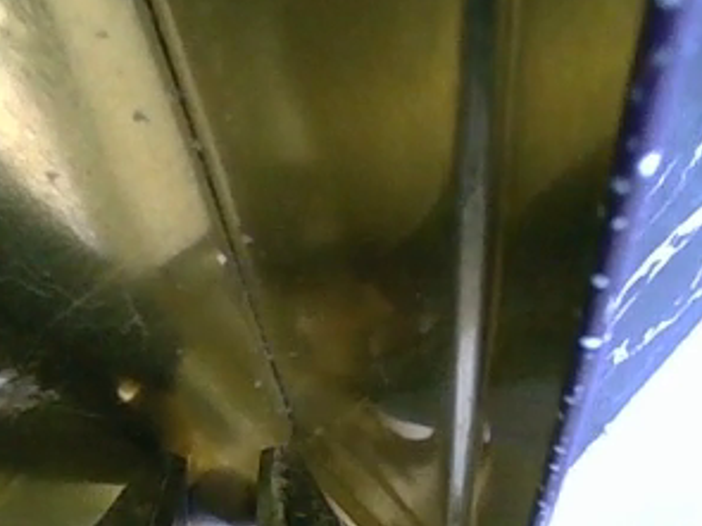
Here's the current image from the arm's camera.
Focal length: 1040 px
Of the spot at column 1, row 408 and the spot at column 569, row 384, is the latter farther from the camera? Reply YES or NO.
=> NO.
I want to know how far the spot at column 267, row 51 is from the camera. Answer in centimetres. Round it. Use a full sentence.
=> The estimated depth of the spot at column 267, row 51 from the camera is 9 cm.
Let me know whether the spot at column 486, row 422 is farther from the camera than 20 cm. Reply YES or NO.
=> NO.
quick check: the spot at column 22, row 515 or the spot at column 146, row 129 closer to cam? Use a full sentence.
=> Weighing the spot at column 22, row 515 against the spot at column 146, row 129 for camera distance, the nearer is the spot at column 146, row 129.
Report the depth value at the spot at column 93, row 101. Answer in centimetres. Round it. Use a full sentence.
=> The spot at column 93, row 101 appears at a camera distance of 10 cm.
